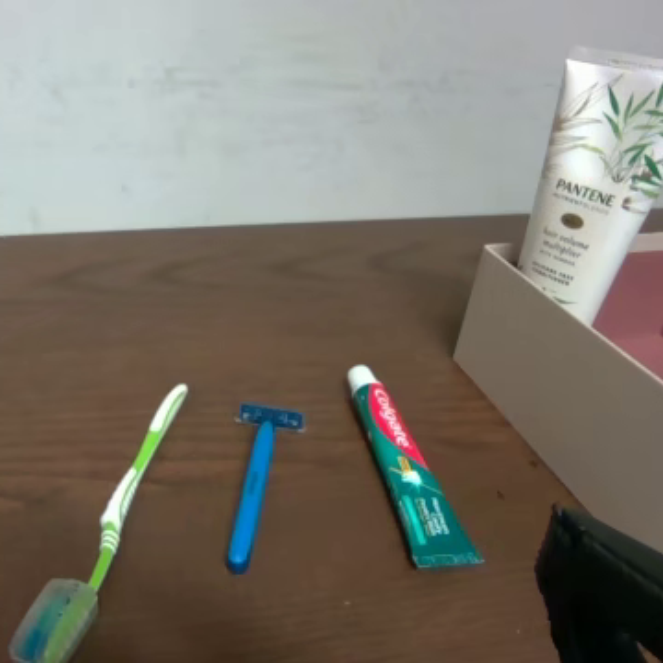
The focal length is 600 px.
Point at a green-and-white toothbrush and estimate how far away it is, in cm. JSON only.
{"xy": [61, 614], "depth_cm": 24.7}
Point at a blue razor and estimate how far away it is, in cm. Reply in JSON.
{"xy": [269, 417], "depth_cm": 36.5}
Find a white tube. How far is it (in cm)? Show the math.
Location: (634, 100)
Endpoints: (550, 140), (656, 198)
Size in the image = √((656 - 550)² + (198 - 140)²) = 121 px
Physical size ≈ 6.2 cm
Depth = focal length · physical size / size in the image = 600 · 6.2 / 121 = 30.7 cm
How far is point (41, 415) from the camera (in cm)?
37.1
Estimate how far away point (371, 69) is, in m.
0.568
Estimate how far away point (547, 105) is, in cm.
62.5
